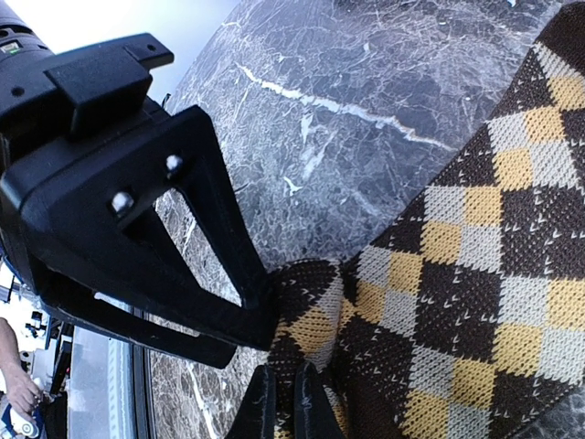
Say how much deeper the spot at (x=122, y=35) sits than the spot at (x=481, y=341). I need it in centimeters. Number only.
42.3
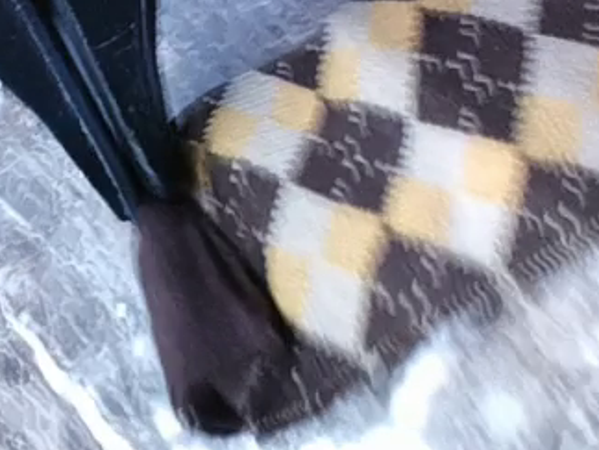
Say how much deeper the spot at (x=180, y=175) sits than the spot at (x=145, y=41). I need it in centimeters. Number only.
2.5
